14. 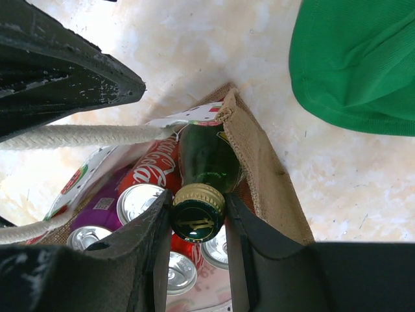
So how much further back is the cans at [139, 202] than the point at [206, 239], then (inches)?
4.9

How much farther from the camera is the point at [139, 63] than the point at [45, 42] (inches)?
8.4

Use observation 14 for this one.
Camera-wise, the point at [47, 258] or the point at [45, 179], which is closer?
point at [47, 258]

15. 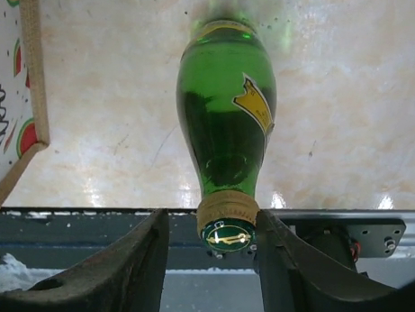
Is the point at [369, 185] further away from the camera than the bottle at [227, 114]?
yes

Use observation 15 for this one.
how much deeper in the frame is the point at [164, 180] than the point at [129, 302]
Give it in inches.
12.2

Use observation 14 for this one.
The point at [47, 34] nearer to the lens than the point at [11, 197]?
yes

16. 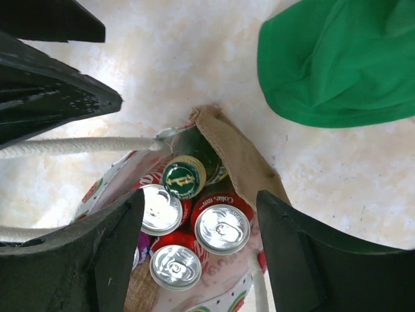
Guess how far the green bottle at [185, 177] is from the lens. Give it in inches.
6.4

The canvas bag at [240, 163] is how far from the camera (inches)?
9.2

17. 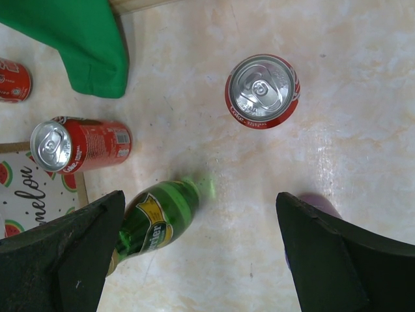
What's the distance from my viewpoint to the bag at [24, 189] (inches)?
11.9

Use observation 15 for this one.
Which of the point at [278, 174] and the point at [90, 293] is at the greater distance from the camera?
point at [278, 174]

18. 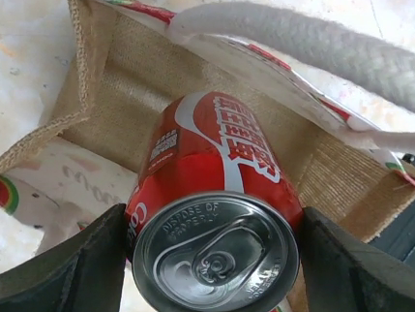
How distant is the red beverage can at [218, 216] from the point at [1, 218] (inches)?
11.5

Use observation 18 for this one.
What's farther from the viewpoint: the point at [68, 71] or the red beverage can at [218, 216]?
point at [68, 71]

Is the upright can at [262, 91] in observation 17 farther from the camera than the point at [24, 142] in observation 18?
yes

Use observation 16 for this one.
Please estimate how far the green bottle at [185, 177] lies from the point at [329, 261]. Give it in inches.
4.2

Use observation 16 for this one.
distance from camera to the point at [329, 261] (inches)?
2.6

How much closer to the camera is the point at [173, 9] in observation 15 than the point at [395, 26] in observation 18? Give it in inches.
2.1

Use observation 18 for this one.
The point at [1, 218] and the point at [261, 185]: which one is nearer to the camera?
point at [261, 185]

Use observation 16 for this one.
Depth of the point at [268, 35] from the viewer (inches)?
12.0

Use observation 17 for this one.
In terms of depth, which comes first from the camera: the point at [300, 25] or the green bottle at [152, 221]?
green bottle at [152, 221]

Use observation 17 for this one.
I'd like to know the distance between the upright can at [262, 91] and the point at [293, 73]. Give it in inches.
1.2

